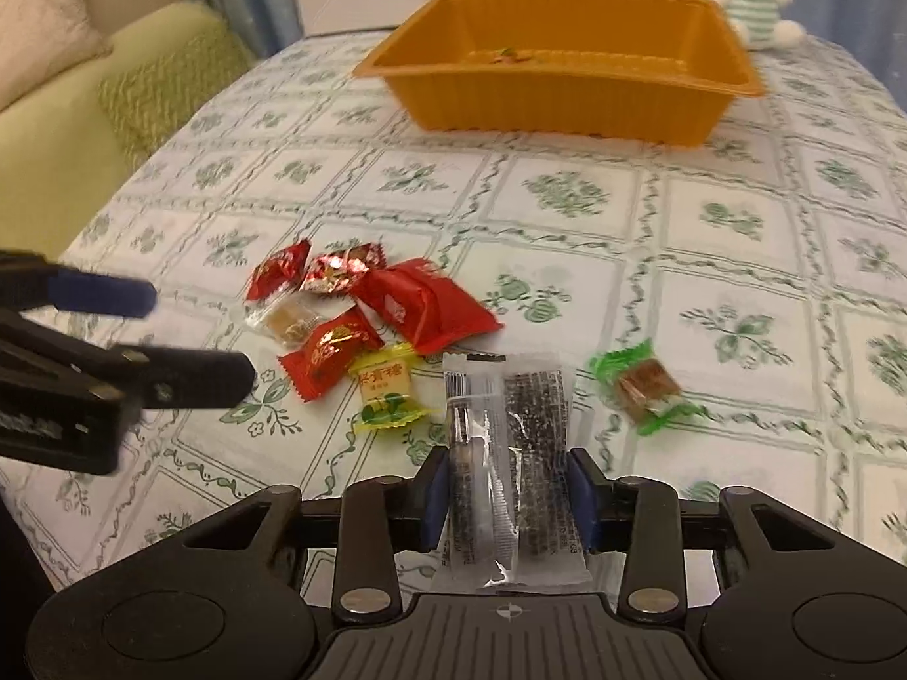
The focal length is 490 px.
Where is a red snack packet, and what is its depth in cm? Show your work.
Location: (409, 295)
Edge pixels: (402, 334), (451, 280)
Apparent size = √((451 − 402)² + (334 − 280)²) = 73 px
Real size ≈ 3.2 cm
Distance = focal length × real size / apparent size = 490 × 3.2 / 73 = 21.5 cm
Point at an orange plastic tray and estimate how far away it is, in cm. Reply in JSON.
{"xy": [650, 91], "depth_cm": 26.8}
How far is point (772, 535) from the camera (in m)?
0.07
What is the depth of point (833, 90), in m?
0.38
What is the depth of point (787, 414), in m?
0.18
